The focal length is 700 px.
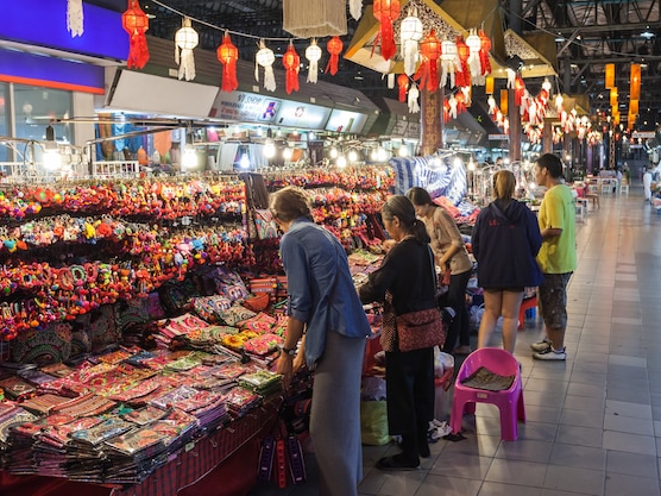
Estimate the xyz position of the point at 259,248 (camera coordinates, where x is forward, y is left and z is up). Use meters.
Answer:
(6.24, 0.63, 0.00)

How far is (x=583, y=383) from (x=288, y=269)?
343 cm

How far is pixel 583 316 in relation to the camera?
8.31 m

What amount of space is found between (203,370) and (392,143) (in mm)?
18524

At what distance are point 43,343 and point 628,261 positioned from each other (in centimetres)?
1104

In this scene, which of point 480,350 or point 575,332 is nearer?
point 480,350

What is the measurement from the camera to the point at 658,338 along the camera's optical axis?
23.7 feet

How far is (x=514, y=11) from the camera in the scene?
42.6 ft

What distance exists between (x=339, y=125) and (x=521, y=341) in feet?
45.7

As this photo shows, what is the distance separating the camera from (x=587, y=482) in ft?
13.1

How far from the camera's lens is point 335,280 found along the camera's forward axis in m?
3.46

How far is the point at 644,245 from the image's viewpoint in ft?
48.5

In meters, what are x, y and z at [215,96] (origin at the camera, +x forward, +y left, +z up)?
(13.32, 2.16, 2.85)

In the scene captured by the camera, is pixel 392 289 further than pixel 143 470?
Yes

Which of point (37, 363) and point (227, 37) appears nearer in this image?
point (37, 363)

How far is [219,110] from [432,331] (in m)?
10.4

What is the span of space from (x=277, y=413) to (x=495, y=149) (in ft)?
120

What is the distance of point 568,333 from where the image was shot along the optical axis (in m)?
7.53

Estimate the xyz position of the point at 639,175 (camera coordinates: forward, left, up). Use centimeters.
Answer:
(6446, -2856, 671)

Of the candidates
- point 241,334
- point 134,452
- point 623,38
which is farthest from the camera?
point 623,38

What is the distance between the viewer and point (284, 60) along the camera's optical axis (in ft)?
27.6

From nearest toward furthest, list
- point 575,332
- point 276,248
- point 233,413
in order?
point 233,413, point 276,248, point 575,332

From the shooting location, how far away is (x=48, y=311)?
401 centimetres
